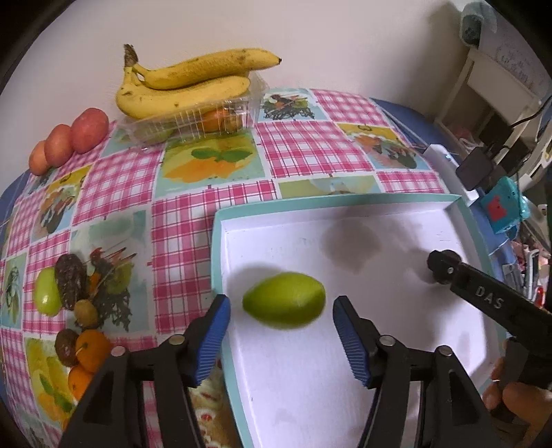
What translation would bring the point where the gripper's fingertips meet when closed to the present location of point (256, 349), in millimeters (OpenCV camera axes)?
(-16, 41, 6)

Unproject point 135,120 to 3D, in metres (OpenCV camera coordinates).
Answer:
(-0.163, -0.138, 0.169)

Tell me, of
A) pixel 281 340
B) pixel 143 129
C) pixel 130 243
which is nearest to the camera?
pixel 281 340

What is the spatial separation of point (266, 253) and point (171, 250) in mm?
83

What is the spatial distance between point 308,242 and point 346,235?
0.037 meters

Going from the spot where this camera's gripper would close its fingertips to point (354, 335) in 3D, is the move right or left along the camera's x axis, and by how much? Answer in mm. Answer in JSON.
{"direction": "right", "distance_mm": 31}

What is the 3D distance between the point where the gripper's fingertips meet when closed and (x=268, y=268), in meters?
0.037

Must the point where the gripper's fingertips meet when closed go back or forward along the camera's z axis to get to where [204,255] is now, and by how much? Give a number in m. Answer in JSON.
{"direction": "forward", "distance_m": 0.036}

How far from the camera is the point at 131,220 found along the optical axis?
170 mm

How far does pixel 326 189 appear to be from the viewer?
0.199 m

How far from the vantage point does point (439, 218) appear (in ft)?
0.679

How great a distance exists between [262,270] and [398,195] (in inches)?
5.73

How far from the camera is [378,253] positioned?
17.8cm

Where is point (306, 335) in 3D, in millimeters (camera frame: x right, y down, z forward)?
(20, 68, 144)

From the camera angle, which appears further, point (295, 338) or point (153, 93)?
point (153, 93)

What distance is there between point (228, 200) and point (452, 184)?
31.8cm

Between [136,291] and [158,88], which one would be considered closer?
[136,291]

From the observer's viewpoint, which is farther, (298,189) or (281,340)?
(298,189)

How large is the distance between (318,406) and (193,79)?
35.5 centimetres

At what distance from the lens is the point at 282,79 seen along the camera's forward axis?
30.2 cm

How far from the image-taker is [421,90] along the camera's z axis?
13.03 inches

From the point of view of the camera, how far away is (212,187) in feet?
0.622

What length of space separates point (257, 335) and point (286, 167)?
16.0 centimetres

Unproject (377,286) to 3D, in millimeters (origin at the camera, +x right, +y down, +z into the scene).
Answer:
(84, 37, 164)

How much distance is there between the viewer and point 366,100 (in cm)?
32.6

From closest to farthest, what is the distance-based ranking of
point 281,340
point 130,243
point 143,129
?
1. point 281,340
2. point 130,243
3. point 143,129

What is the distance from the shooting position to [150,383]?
0.379 feet
